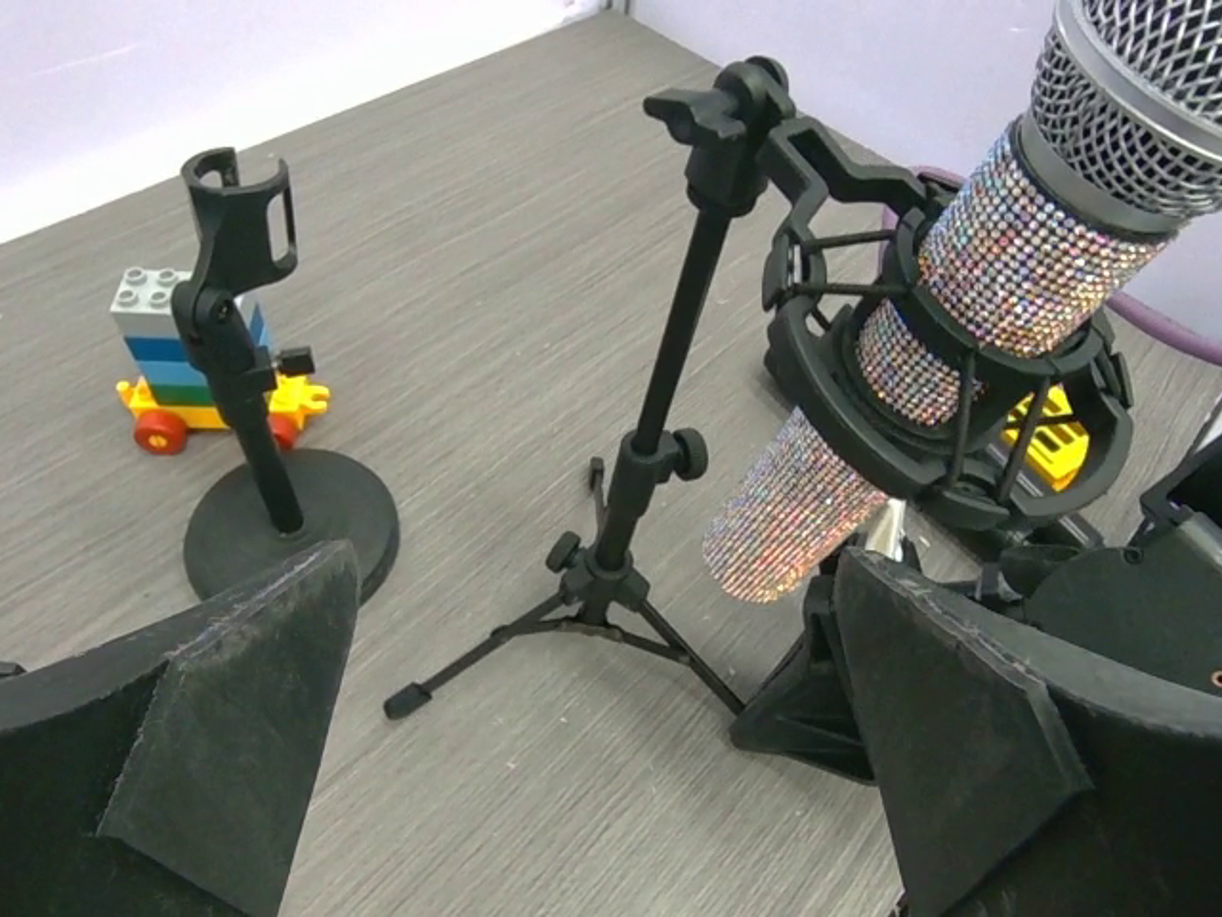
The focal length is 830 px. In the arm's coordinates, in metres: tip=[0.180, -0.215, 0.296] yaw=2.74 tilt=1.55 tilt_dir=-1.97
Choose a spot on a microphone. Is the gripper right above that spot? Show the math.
Microphone: at (984, 249)
Going straight down, the gripper lands at: (537, 898)
Gap right in the picture ≈ 0.090 m
Gap up in the picture ≈ 0.078 m
Picture right, in the arm's axes = (cos(yaw), sin(yaw)) = (cos(2.74), sin(2.74)) = (-0.920, 0.391)
Picture up, in the arm's axes = (-sin(yaw), cos(yaw)) = (-0.391, -0.920)
Move = gap right * picture right + gap up * picture up = 0.090 * (-0.920, 0.391) + 0.078 * (-0.391, -0.920) = (-0.113, -0.037) m
Goal = tip + move = (0.180, -0.215) + (-0.113, -0.037) = (0.067, -0.252) m
Length of the move = sqrt((-0.113)^2 + (-0.037)^2) = 0.119 m
Lined up (within 0.02 m)? 0.119 >= 0.02, so no
